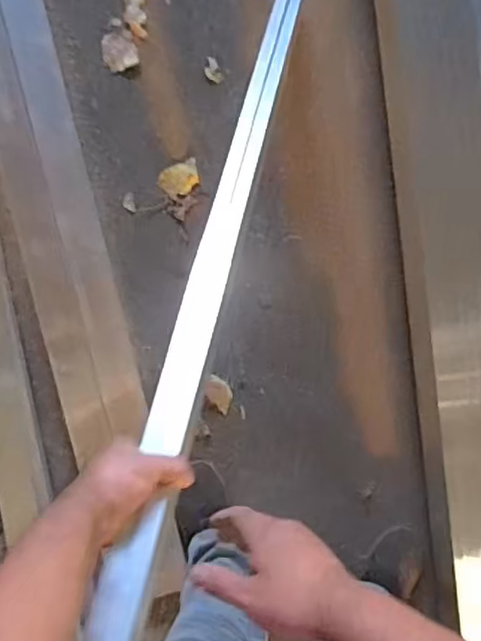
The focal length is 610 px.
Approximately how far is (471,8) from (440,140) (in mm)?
239

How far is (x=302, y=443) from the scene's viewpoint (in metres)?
1.215

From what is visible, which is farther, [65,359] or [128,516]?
[65,359]

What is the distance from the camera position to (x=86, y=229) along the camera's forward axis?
119.7 centimetres

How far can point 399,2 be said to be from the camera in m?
1.079

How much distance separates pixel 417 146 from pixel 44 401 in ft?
2.791

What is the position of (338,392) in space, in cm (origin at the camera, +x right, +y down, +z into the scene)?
(19.3, 14.2, 120.5)

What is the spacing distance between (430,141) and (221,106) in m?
0.399

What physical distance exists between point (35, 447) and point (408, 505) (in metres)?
0.734

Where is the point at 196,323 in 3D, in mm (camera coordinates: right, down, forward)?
(-49, 4, 689)

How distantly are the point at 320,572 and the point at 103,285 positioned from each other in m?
0.831

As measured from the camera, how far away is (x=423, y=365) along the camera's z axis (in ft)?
3.712

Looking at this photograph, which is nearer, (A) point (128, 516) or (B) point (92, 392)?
(A) point (128, 516)

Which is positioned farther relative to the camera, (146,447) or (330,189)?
(330,189)

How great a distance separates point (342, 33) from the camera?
1.180 m

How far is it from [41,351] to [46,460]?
0.216 meters

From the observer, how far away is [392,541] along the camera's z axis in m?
1.175

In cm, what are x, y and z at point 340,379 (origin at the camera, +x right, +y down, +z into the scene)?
(19.7, 11.7, 120.1)

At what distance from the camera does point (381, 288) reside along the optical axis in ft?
3.820

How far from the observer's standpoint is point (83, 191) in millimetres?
1192

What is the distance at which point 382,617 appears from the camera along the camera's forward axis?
0.451m
